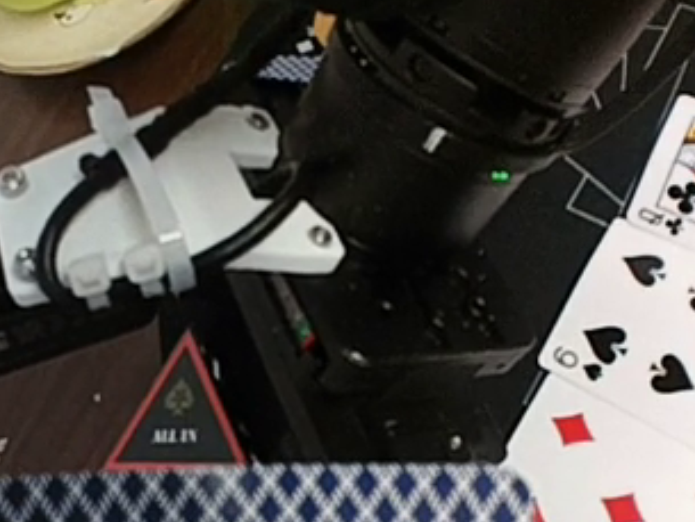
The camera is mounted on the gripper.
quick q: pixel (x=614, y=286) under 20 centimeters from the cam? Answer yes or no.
No
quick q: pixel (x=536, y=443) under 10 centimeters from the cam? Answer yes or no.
No
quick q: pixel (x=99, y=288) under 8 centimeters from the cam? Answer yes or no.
No
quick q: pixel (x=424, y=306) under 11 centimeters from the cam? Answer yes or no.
No
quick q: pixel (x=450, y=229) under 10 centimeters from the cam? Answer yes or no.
No
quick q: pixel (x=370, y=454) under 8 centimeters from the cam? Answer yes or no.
No
